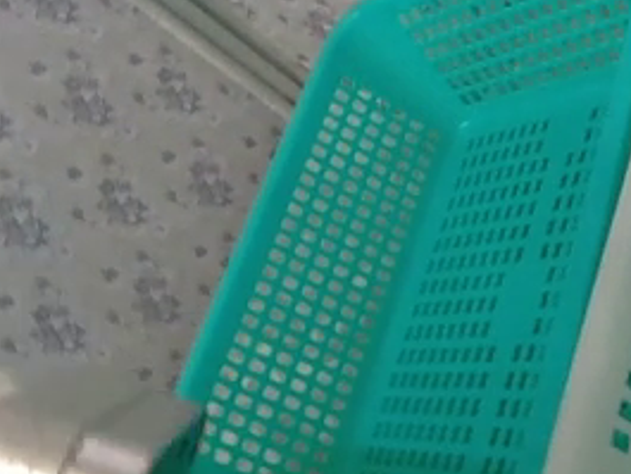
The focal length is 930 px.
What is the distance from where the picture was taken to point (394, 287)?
575 mm

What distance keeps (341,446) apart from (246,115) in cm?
41.3

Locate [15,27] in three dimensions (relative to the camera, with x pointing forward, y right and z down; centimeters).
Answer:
(74.3, -23.4, -16.5)

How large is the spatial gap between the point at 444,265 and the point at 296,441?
5.34 inches

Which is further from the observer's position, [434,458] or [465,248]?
[465,248]

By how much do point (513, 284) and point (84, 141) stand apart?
0.411 m

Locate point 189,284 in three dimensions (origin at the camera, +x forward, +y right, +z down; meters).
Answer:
(0.814, -0.107, 0.041)

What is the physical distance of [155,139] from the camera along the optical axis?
0.809 m

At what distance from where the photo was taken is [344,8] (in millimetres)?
766

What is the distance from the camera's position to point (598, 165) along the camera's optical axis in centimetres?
34.8

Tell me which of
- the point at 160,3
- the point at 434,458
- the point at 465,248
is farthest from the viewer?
the point at 160,3

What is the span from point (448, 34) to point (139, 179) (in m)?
0.333

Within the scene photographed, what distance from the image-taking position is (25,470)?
12.0cm

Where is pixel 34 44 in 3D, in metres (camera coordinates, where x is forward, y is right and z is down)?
(0.751, -0.221, -0.153)

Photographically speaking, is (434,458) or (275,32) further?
(275,32)

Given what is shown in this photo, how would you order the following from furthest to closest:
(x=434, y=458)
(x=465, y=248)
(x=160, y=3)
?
(x=160, y=3)
(x=465, y=248)
(x=434, y=458)

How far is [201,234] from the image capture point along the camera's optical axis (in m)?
0.825

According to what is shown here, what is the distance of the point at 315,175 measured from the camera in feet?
1.862

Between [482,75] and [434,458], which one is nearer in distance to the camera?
[434,458]

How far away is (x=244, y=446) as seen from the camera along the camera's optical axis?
1.686 feet

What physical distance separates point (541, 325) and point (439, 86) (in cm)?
19.6

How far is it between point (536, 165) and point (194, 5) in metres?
0.398

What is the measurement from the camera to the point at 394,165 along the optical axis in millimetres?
595
